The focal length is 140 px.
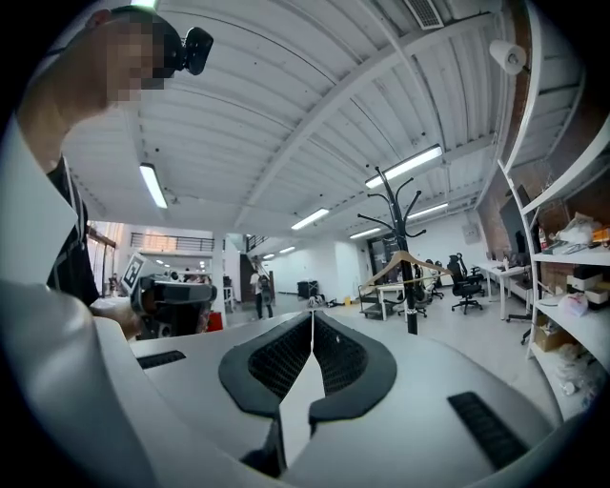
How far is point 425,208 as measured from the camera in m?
3.43

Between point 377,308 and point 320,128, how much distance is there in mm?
3760

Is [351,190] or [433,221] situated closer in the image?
[351,190]

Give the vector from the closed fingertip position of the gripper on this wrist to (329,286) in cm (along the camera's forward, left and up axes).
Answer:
(475.6, -67.4, -149.6)

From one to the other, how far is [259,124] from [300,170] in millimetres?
1021

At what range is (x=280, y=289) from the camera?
19.466 feet

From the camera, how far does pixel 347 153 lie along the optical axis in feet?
6.43

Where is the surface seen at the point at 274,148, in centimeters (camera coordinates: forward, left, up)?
(175.0, 48.7, 129.9)

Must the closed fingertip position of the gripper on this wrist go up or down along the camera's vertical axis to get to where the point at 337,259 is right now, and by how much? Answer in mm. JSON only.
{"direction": "down", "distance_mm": 551}

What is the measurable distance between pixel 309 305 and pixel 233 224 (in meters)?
3.80

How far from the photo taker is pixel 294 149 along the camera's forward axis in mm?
1567

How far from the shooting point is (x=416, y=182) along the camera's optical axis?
2.70m

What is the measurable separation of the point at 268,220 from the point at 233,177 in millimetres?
2005

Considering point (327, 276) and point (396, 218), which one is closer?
point (396, 218)

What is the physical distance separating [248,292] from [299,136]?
5090mm

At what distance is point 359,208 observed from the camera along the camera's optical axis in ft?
12.94

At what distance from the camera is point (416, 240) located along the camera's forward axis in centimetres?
483.1

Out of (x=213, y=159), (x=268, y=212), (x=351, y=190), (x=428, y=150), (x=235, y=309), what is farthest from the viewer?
(x=235, y=309)

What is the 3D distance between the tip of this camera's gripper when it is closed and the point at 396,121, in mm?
2290

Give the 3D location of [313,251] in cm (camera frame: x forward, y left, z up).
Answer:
(534.0, -11.0, -33.9)

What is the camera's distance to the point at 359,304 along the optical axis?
4.57m

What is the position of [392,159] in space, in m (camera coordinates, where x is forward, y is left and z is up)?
(2.049, -1.391, 1.401)

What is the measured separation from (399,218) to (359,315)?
141.82 inches

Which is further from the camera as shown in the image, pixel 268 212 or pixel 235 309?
pixel 235 309

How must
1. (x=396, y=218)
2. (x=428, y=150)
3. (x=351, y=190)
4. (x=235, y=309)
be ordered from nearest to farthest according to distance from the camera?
(x=396, y=218) → (x=428, y=150) → (x=351, y=190) → (x=235, y=309)

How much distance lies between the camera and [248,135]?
148.0cm

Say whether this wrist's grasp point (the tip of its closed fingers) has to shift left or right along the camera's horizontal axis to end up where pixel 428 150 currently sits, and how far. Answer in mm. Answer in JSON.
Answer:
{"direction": "right", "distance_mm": 1514}
